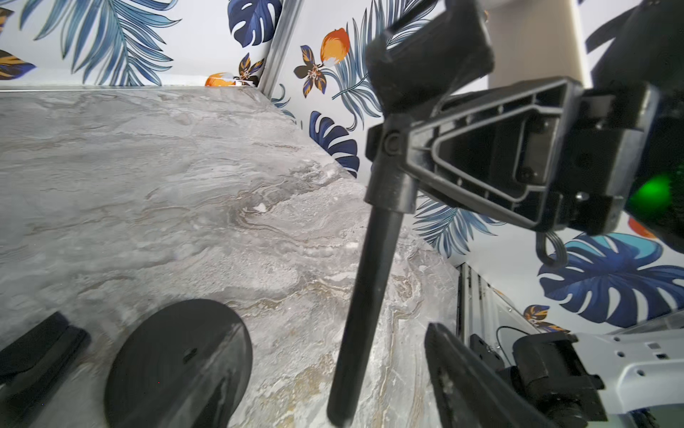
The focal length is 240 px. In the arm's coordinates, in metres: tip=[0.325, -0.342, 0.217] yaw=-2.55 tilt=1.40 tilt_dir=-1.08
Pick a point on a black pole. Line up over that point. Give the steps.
Black pole: at (385, 220)
Where the gripper would land: below the image
Error right in the image ≈ 0.007 m
Error up in the image ≈ 0.037 m
Image right, in the arm's axes = (cos(yaw), sin(yaw)) = (cos(-2.55), sin(-2.55)) = (-0.830, -0.558)
Image up, in the arm's axes = (-sin(yaw), cos(yaw)) = (0.558, -0.830)
Move = error right * image right + error up * image up = 0.007 * (-0.830, -0.558) + 0.037 * (0.558, -0.830) = (0.015, -0.035) m
Goal = tip + move = (0.325, -0.342) + (0.015, -0.035) = (0.340, -0.377) m
Length of the move = sqrt(0.015^2 + (-0.035)^2) = 0.038 m
Lined up before the move (within 0.02 m)? 0.038 >= 0.02, so no
